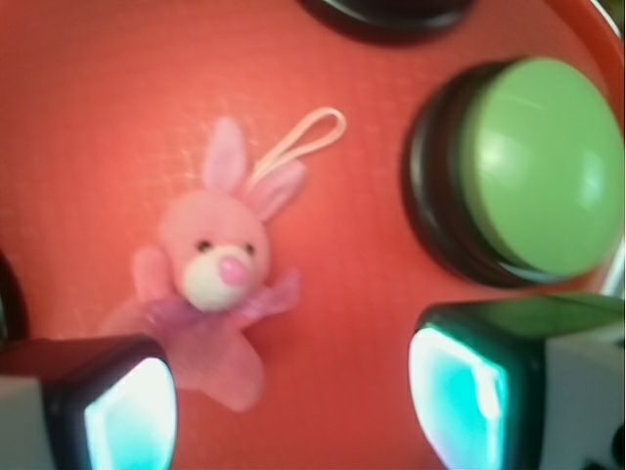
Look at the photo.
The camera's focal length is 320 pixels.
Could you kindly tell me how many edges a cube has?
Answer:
Twelve edges
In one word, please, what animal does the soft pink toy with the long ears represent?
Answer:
Rabbit
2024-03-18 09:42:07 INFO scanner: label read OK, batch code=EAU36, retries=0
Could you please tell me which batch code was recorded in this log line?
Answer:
The batch code recorded is EAU36.
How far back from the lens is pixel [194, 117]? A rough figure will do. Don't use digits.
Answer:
twelve centimetres
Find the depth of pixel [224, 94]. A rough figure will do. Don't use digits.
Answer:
twelve centimetres
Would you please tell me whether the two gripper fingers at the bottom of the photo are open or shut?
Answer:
The gripper fingers are open.
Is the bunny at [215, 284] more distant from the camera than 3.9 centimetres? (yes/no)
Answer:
yes
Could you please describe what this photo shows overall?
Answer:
A small pink plush bunny with a purple ribbon and a pale cord loop lies on a red surface. To its right is a round object with a glossy green dome and a black base, and parts of other dark objects show at the edges. Two gripper fingers, lit in bright blue-green, reach in from the bottom.
